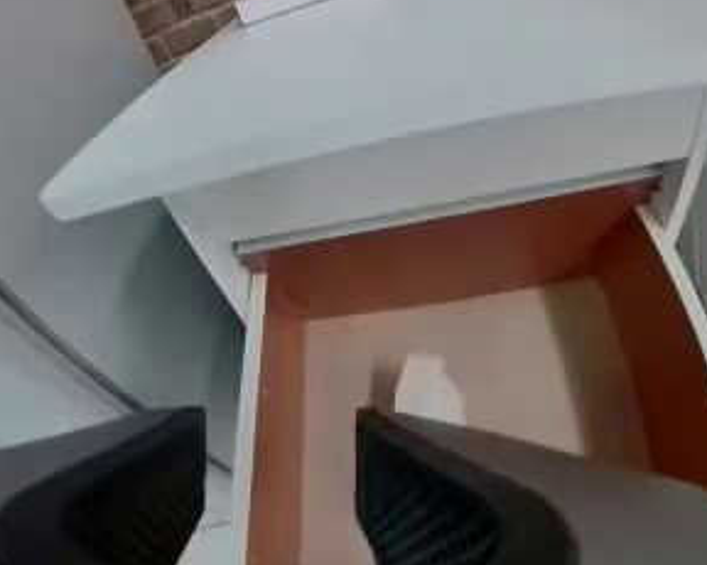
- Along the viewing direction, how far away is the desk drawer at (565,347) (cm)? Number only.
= 29.9
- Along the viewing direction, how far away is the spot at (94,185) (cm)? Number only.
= 12.2
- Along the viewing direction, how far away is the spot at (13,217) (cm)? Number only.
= 24.3
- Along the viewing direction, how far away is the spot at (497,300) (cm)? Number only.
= 32.7
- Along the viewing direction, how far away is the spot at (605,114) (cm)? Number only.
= 15.7
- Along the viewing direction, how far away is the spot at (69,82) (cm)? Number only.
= 31.7
